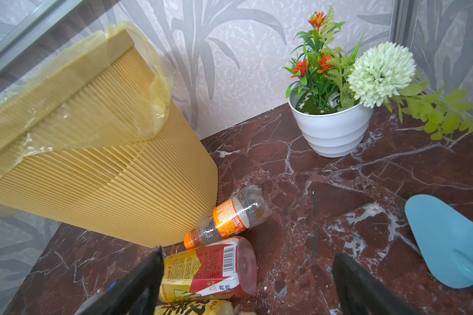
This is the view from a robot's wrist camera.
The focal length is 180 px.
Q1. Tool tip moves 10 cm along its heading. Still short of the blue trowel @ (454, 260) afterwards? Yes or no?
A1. no

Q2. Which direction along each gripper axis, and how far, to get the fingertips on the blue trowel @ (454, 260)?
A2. right by 229 mm, down by 91 mm, forward by 61 mm

